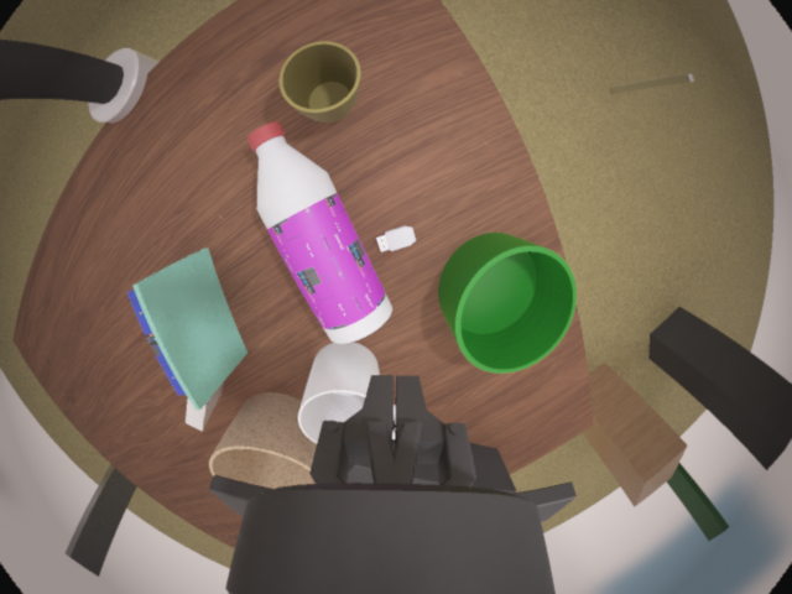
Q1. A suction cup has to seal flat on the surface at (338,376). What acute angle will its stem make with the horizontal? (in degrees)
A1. 2

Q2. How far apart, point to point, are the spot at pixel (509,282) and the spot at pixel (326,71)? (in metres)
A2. 0.278

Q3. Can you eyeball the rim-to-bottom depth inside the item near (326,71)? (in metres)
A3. 0.071

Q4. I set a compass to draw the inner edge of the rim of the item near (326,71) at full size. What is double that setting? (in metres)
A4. 0.052

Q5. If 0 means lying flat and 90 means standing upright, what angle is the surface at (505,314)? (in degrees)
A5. 0

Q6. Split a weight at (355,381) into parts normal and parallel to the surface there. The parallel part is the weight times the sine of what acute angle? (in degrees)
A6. 88

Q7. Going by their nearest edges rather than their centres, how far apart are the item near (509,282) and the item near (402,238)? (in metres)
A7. 0.041

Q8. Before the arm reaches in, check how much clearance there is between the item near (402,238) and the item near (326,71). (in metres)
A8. 0.113

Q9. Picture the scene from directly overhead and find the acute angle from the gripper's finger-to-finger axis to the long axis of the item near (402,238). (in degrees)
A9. 17

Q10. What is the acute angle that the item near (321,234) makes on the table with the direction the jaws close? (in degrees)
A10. 66

